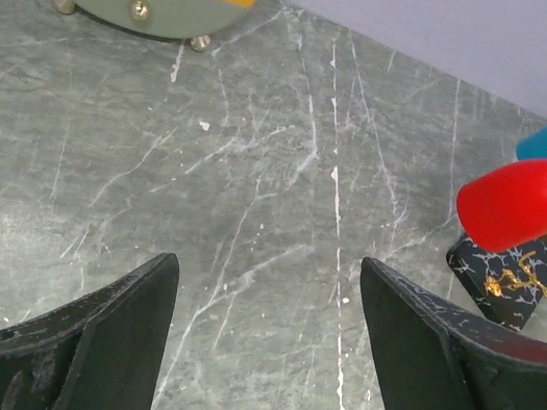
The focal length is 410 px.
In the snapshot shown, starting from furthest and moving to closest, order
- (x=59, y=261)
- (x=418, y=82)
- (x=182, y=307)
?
(x=418, y=82)
(x=182, y=307)
(x=59, y=261)

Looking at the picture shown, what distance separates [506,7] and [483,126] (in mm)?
194

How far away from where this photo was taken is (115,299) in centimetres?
9.8

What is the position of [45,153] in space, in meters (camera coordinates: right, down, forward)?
(-0.218, -0.049, 0.386)

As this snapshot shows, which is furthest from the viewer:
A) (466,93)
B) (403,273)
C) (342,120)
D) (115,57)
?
(466,93)

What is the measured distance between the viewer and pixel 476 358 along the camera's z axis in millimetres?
65

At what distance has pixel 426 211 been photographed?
581mm

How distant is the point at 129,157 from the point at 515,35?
2.116ft

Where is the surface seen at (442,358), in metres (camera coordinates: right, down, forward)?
(0.033, 0.030, 0.077)

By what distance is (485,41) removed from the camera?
0.683 m

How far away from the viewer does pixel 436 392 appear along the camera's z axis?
0.081 meters

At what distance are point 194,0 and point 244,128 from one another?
0.487 feet

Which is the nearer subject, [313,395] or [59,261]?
[59,261]

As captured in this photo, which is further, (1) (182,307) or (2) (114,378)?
(1) (182,307)

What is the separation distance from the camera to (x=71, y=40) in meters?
0.444

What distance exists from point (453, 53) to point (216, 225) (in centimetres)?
54.7

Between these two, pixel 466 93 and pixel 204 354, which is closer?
pixel 204 354

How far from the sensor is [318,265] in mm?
468

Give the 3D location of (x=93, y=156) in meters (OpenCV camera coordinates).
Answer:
(-0.180, -0.048, 0.405)

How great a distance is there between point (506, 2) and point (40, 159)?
676 millimetres

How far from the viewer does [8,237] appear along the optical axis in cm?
34.6

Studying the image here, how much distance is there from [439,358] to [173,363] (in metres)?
0.329

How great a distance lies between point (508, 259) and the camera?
58.6 cm
